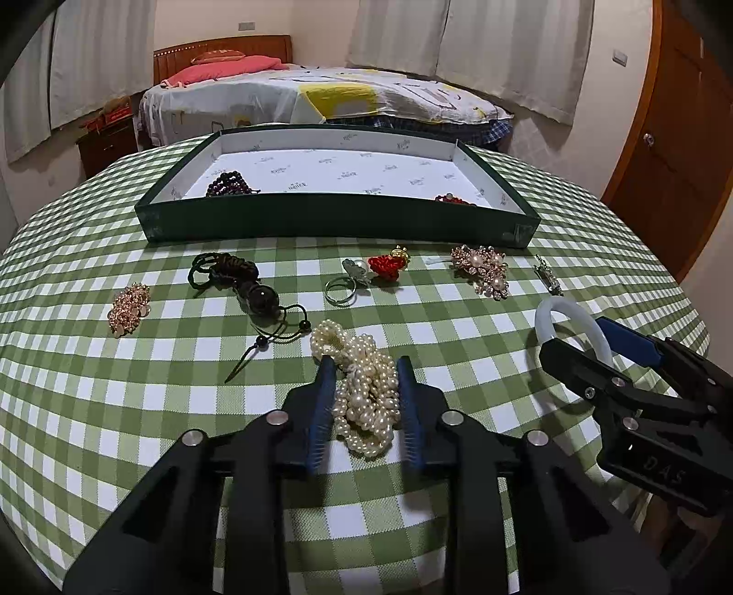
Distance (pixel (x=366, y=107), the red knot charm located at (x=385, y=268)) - 595 mm.
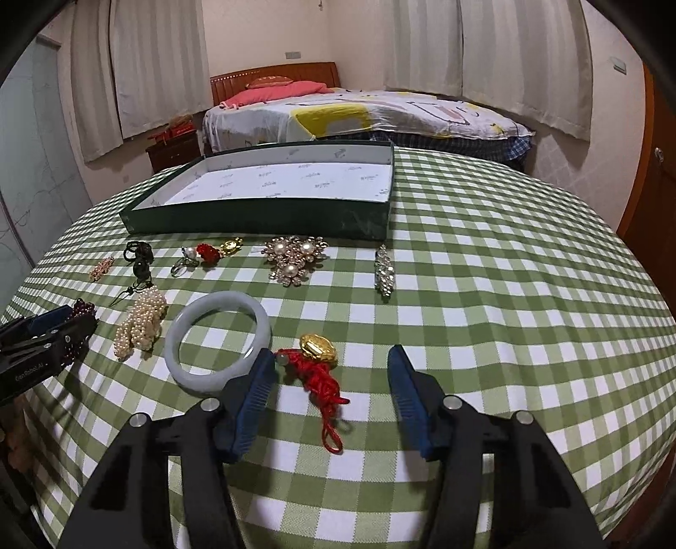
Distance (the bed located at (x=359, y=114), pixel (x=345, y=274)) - 601 mm.
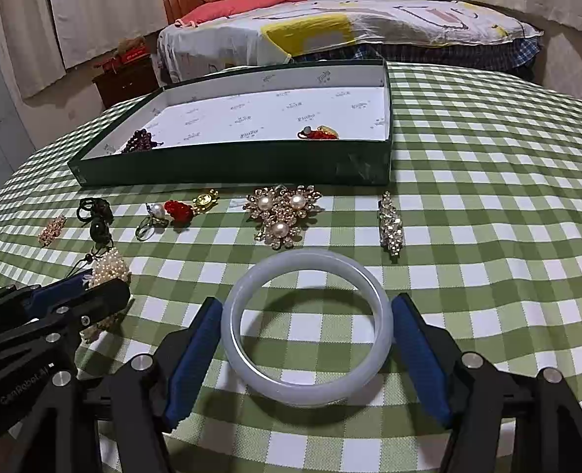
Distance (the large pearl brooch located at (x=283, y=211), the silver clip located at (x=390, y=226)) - 63 mm.
